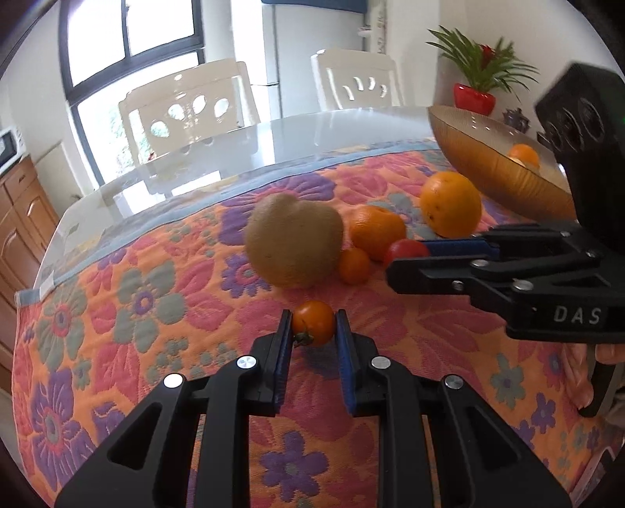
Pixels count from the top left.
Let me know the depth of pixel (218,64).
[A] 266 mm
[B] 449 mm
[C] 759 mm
[B] 449 mm
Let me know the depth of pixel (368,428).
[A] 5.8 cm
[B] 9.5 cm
[B] 9.5 cm
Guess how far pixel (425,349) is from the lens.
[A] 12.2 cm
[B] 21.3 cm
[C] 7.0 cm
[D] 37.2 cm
[A] 12.2 cm
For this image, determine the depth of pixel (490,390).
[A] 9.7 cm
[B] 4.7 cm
[A] 9.7 cm
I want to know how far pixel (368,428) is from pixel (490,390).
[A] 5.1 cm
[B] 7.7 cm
[B] 7.7 cm
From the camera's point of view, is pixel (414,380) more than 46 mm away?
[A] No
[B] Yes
[B] Yes
